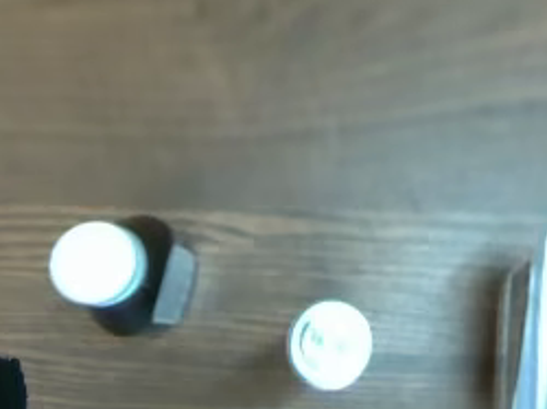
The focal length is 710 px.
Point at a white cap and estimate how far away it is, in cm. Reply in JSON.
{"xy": [331, 337], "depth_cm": 35.4}
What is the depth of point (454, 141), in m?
0.393
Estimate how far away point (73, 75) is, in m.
0.394
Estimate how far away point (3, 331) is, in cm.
35.6
